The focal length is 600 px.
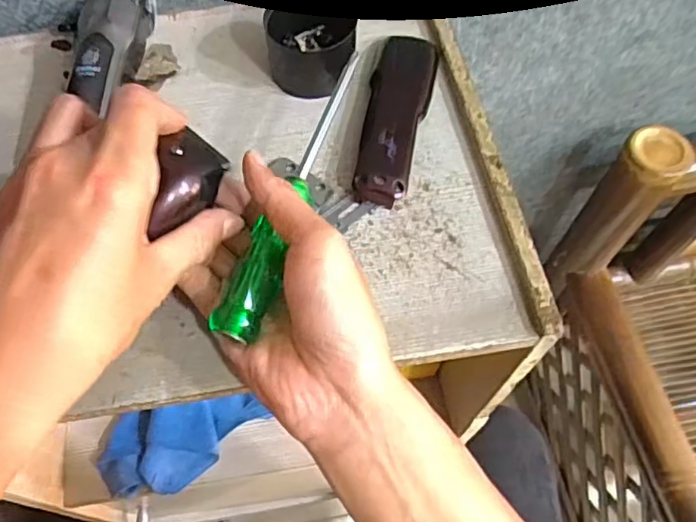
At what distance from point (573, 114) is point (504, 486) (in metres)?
0.43

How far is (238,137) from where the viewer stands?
1.320ft

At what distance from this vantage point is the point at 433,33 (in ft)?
1.43

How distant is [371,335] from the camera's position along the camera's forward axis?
0.910ft

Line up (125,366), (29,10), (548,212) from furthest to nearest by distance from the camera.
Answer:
(548,212), (29,10), (125,366)

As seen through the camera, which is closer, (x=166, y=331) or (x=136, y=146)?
(x=136, y=146)

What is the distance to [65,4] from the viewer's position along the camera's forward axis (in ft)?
1.53

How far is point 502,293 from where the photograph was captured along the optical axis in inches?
13.88

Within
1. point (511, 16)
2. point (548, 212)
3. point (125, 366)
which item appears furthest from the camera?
point (548, 212)

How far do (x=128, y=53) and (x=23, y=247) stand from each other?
22.5 centimetres

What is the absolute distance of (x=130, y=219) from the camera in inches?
9.40

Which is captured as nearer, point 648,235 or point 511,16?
point 511,16

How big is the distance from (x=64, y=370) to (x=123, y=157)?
0.09 metres

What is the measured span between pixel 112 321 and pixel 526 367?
10.09 inches

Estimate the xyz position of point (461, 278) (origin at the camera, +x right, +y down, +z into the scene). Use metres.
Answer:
(0.066, 0.010, 0.357)

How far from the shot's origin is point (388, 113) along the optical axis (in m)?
0.39

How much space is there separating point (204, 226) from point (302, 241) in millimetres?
52

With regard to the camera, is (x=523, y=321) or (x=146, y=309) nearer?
(x=146, y=309)

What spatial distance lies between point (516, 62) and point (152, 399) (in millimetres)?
494

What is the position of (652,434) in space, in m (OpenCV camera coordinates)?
(0.371, 0.213, 0.770)

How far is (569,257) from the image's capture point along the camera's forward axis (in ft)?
2.85

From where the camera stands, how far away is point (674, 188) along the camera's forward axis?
70.3cm

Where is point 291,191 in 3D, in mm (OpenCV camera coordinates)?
(-27, -33, 291)
